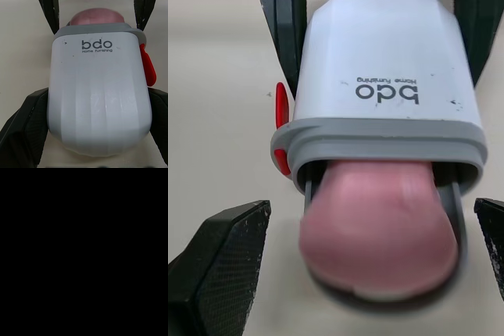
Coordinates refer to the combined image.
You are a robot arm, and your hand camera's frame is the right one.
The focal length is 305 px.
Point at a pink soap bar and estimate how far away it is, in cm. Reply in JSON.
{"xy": [379, 235], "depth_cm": 8.1}
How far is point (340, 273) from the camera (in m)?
0.088
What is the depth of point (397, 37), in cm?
10.6
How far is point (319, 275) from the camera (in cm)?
9.1
